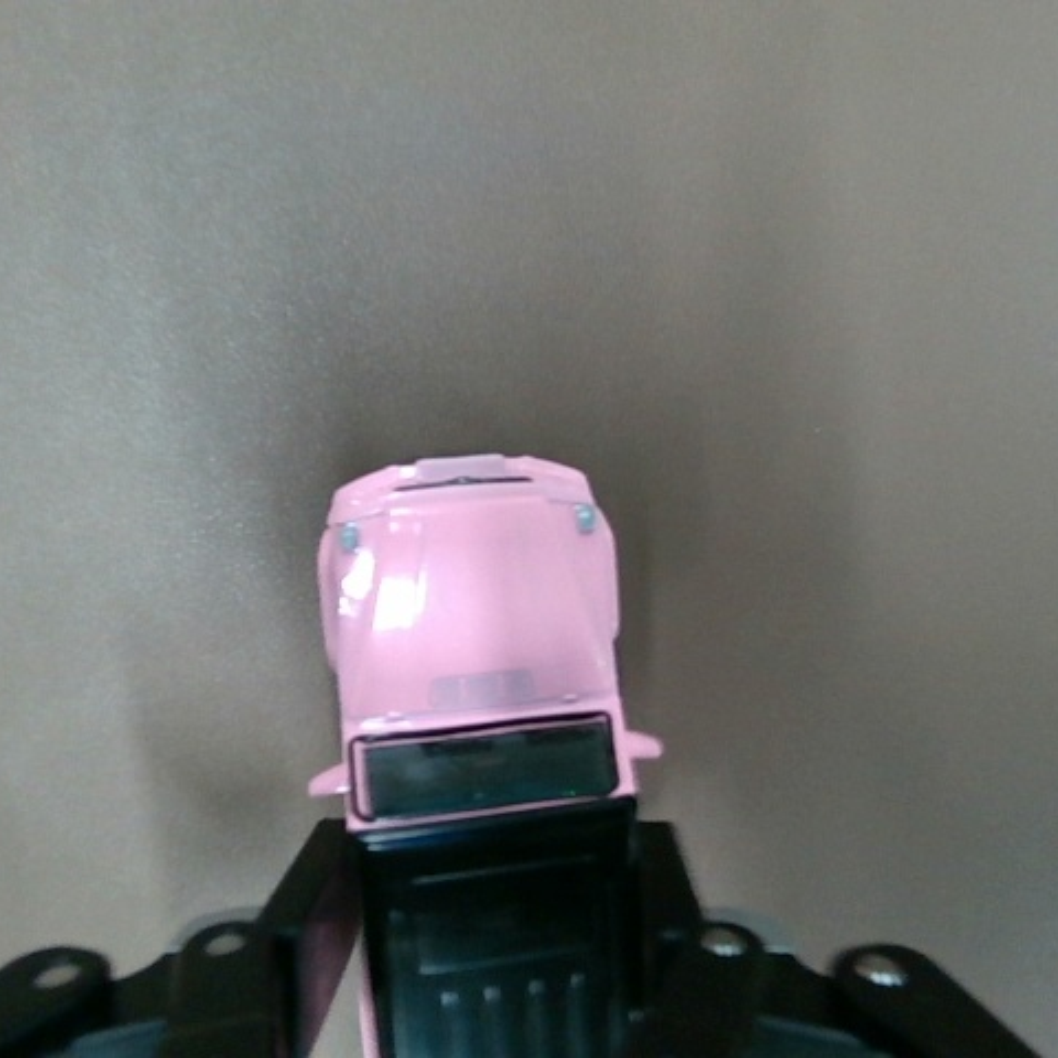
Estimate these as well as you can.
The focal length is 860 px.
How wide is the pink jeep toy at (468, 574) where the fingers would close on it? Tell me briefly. It measures about 4.8 centimeters.
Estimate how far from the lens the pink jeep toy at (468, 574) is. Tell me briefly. Somewhere near 13.7 centimeters.
